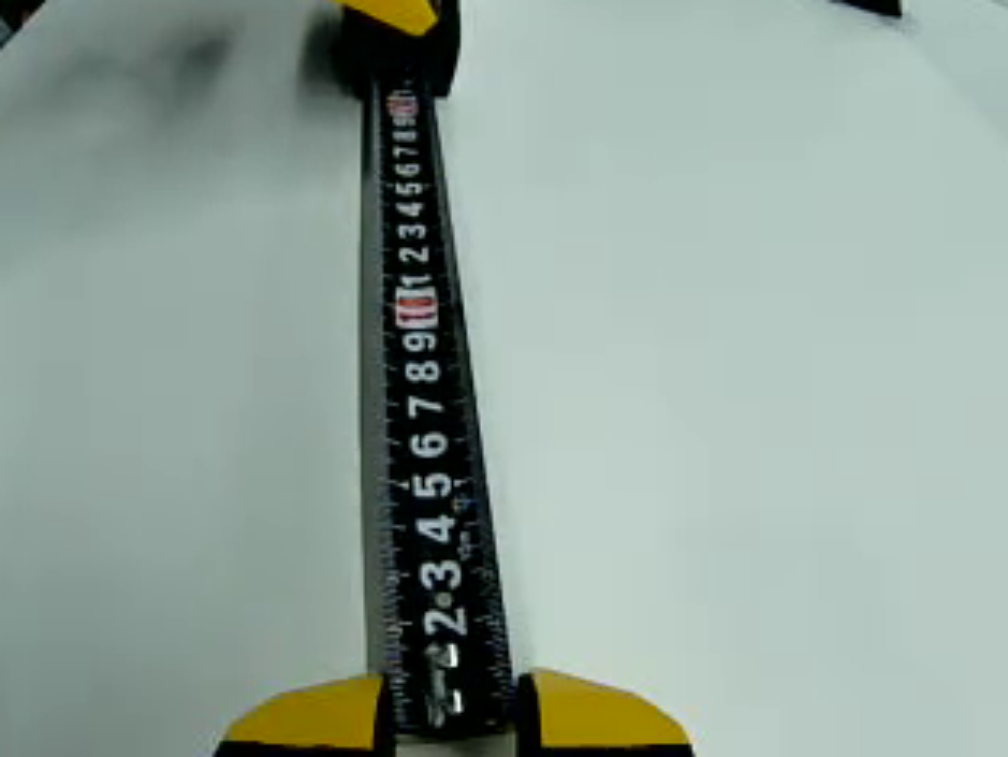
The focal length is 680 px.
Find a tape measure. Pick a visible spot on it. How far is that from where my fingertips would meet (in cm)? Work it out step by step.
Where the fingertips would meet: pixel (477, 651), depth ≈ 12.5 cm
Tape measure: pixel (439, 655), depth ≈ 11.3 cm
Ahead = object depth − fingertip depth = 11.3 − 12.5 = -1.2 cm
Right of the fingertips ≈ -0.7 cm
Down from the fingertips ≈ -0.6 cm
Total distance = √(ahead² + right² + down²) = √((-1.2)² + (-0.7)² + (-0.6)²) = 1.5 cm
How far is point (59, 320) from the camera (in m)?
0.18
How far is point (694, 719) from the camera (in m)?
0.12
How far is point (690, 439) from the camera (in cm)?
16.8
